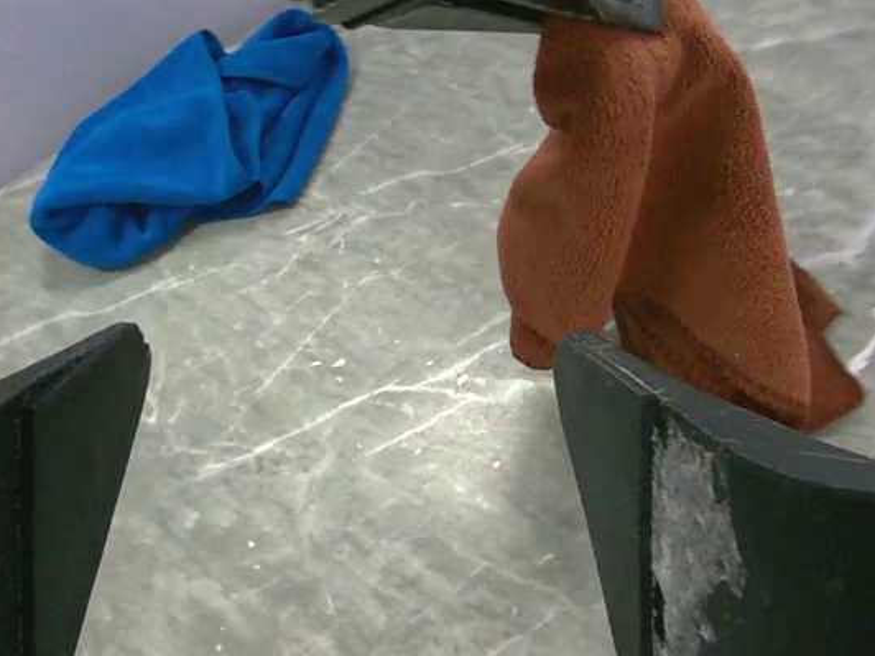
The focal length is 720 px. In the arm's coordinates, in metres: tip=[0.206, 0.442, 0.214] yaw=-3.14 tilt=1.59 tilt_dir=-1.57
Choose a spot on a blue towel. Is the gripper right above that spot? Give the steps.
Blue towel: pixel (203, 147)
Spot straight below the gripper: (448, 616)
Offset right in the picture ≈ -0.137 m
Offset up in the picture ≈ 0.269 m
Picture right, in the arm's axes = (cos(yaw), sin(yaw)) = (cos(-3.14), sin(-3.14)) = (-1.000, -0.002)
Picture up, in the arm's axes = (-sin(yaw), cos(yaw)) = (0.002, -1.000)
Move = offset right × picture right + offset up × picture up = -0.137 × (-1.000, -0.002) + 0.269 × (0.002, -1.000) = (0.138, -0.269) m
Target = tip + move = (0.206, 0.442) + (0.138, -0.269) = (0.344, 0.173) m
Length of the move = √(0.138² + (-0.269)²) = 0.302 m
Lined up (within 0.02 m)? 0.302 ≥ 0.02, so no
